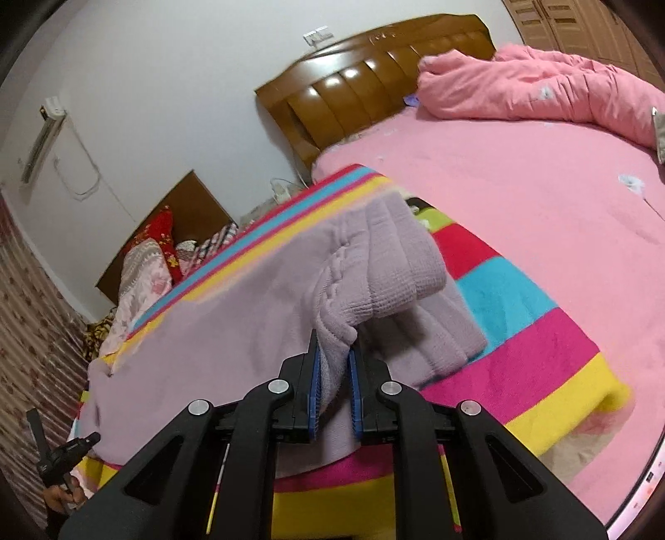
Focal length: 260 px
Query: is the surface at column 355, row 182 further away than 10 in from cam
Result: yes
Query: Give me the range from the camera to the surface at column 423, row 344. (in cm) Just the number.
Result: 12.2
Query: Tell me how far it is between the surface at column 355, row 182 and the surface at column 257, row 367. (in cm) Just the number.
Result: 32.3
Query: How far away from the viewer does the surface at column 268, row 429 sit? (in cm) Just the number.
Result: 6.1
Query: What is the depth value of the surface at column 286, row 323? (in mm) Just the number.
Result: 189
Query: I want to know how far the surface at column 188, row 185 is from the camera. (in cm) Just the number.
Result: 140.0
